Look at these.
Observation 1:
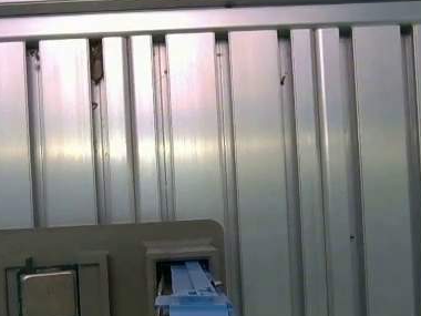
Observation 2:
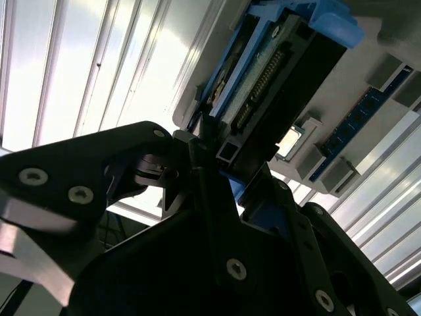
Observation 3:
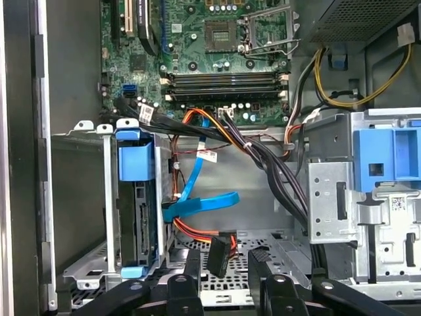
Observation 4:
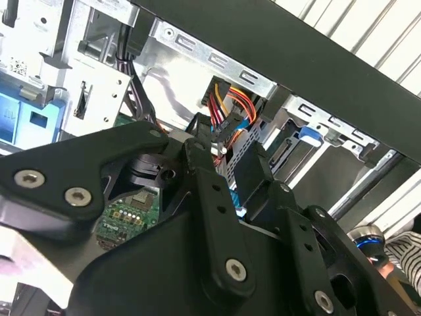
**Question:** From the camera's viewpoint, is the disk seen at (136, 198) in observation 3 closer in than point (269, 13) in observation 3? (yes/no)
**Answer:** yes

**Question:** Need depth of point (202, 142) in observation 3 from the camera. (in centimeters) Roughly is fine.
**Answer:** 30 centimetres

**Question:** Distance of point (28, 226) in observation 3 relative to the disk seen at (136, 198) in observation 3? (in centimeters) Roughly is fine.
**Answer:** 8 centimetres

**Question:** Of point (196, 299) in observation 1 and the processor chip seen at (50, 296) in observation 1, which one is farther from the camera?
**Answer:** the processor chip seen at (50, 296) in observation 1

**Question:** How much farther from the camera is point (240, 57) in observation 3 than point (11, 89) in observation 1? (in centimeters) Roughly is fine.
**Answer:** 7 centimetres

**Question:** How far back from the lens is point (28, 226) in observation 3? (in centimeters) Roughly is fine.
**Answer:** 18 centimetres

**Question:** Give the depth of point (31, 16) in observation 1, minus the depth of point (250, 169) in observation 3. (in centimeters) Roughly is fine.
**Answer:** -8 centimetres

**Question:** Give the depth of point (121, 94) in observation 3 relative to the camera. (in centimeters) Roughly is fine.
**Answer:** 34 centimetres

